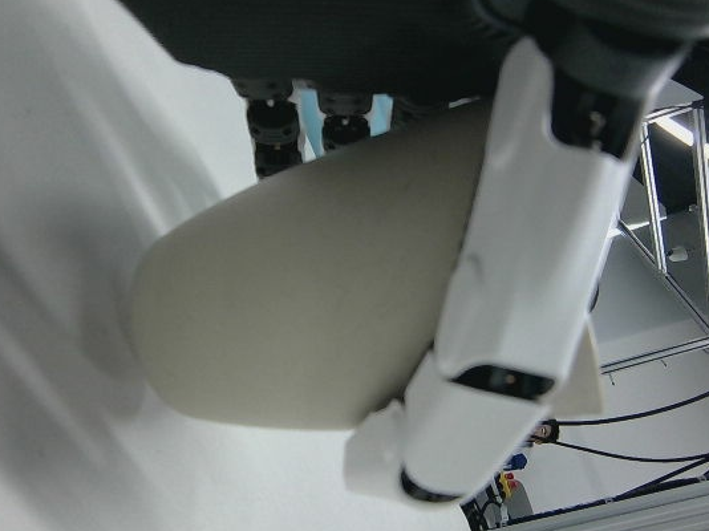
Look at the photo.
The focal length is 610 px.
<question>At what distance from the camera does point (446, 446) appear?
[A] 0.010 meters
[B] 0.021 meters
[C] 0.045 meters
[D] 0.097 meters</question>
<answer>D</answer>
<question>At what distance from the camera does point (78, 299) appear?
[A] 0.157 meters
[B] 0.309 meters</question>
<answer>A</answer>
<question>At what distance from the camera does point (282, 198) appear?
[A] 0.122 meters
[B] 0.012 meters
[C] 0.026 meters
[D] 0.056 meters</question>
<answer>A</answer>
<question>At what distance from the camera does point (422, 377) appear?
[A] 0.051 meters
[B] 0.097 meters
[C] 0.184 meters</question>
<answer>B</answer>
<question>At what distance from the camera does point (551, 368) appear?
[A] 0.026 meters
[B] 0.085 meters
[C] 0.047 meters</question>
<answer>B</answer>
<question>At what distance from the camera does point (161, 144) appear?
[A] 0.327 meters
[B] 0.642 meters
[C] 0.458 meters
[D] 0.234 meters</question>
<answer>D</answer>
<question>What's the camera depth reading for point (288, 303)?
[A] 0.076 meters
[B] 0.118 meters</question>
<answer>B</answer>
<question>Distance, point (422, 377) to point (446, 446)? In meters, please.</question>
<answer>0.011 meters.</answer>
